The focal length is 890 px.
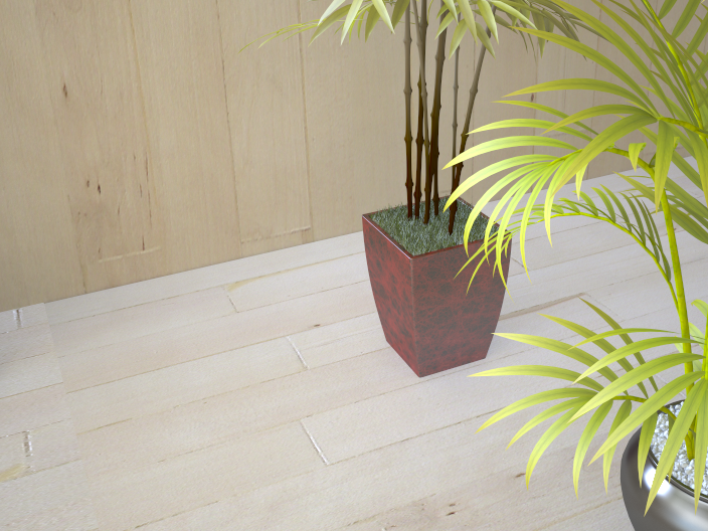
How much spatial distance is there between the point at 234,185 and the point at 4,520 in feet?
2.92

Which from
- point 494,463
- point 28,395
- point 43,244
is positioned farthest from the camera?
point 43,244

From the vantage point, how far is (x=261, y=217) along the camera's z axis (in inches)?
81.7

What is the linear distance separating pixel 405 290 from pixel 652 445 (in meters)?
0.52

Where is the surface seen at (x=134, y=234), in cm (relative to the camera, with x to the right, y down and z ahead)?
(-49, -7, 196)

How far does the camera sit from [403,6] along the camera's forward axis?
138 centimetres

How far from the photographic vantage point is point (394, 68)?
2052 millimetres

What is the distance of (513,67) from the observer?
2.19 metres

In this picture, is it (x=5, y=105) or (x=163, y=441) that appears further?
(x=5, y=105)

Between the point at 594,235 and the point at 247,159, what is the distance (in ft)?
2.76

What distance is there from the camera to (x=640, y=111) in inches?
28.1

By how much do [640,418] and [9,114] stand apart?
4.50ft

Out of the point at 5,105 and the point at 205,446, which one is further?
the point at 5,105

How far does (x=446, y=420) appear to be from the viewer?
1539mm

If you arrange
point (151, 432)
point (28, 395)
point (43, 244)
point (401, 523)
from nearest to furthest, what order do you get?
point (401, 523), point (151, 432), point (28, 395), point (43, 244)

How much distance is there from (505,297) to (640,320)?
27 centimetres

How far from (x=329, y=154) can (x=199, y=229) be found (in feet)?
1.14

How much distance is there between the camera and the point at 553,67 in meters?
2.24

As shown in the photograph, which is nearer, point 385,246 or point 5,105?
point 385,246

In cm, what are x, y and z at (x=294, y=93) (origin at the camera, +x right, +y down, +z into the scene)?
(-13, -39, 197)

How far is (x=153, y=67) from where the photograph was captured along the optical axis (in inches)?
71.7

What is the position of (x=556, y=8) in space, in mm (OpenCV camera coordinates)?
(313, -397, 1351)

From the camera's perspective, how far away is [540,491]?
1.38m
